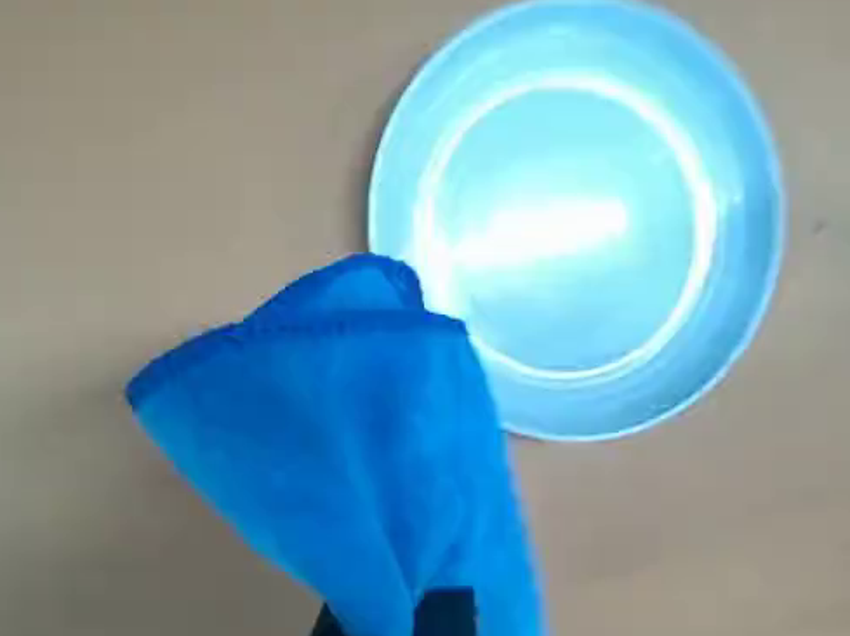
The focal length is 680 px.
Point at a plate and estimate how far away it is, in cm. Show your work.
Location: (577, 230)
Edges: (457, 34), (720, 380)
Size in the image = sqrt((720 - 457)**2 + (380 - 34)**2) = 435 px
Real size ~ 19.7 cm
Depth = focal length * real size / size in the image = 680 * 19.7 / 435 = 30.8 cm
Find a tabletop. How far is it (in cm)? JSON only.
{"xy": [108, 145], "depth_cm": 28.5}
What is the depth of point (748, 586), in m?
0.373
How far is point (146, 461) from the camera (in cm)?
30.6
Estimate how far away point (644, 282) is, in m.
0.333
